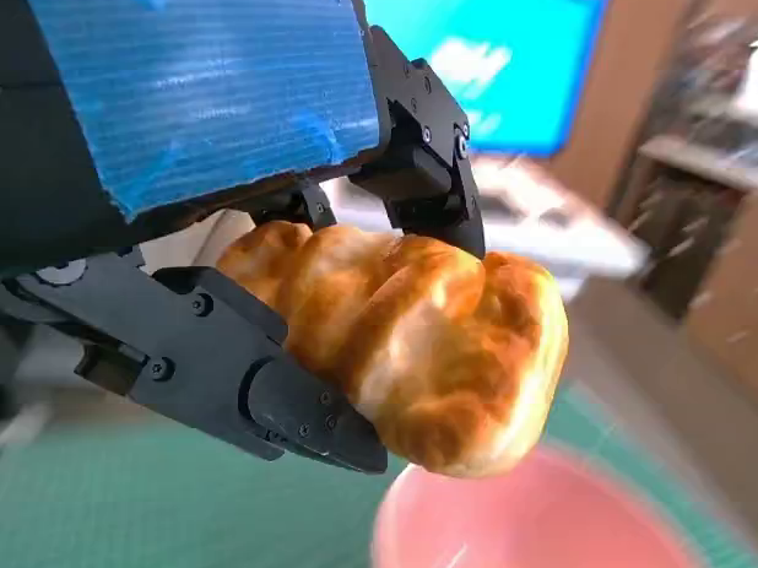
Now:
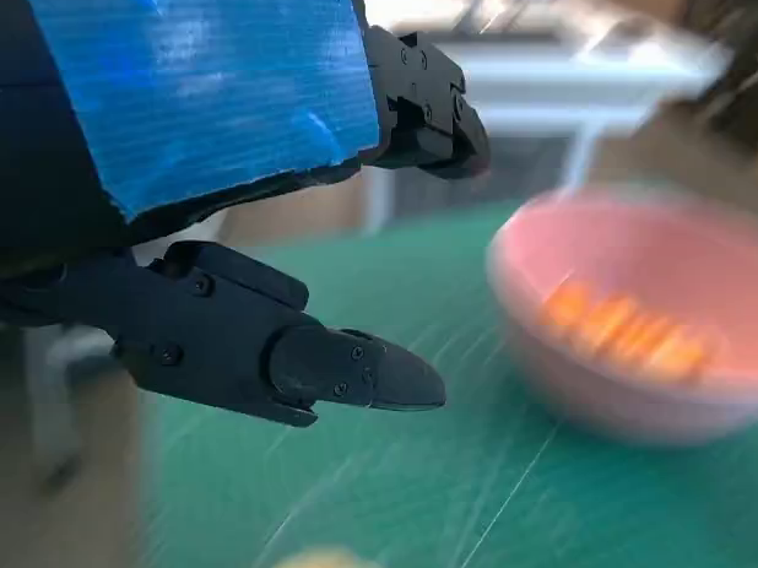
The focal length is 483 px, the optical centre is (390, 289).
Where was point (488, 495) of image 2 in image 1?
out of view
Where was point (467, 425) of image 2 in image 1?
out of view
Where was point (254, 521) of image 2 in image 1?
out of view
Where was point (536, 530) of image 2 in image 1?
out of view
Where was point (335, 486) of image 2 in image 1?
out of view
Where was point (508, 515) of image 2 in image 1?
out of view
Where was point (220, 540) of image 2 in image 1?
out of view
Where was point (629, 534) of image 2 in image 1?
out of view
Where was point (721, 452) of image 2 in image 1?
out of view
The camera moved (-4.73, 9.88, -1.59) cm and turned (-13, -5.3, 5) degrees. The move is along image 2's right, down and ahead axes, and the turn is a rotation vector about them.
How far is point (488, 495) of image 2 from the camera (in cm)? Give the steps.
Match in image 1: out of view, so can't triangulate
Depth by eye ≈ 27.6 cm
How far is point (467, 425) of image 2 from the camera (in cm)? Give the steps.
Match in image 1: out of view, so can't triangulate
Depth by eye ≈ 31.5 cm
